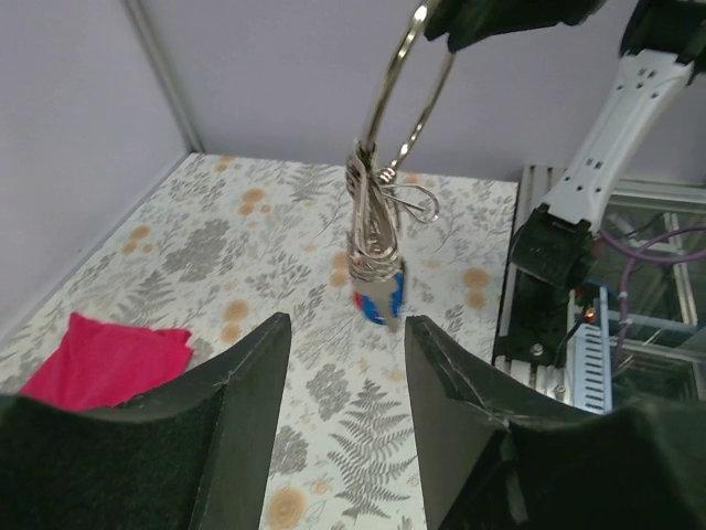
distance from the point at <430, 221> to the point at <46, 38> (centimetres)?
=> Just about 67.8 cm.
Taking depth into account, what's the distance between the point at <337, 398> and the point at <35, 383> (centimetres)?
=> It's about 41.8 cm.
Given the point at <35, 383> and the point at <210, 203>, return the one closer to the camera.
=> Looks like the point at <35, 383>.
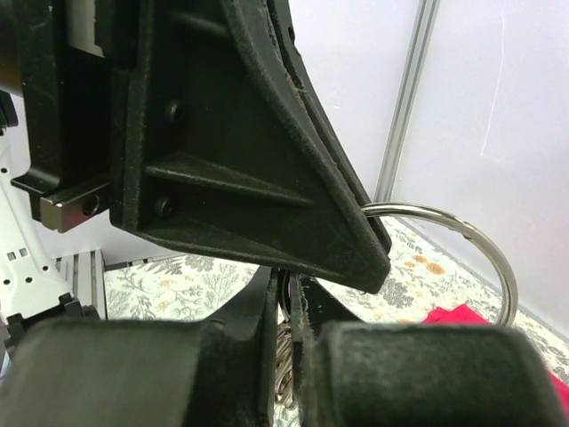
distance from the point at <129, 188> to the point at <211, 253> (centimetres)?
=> Just about 3.0 cm.
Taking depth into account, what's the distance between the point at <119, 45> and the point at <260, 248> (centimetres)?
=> It's about 6.6 cm.
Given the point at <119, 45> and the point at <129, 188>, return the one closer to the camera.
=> Looks like the point at <119, 45>.
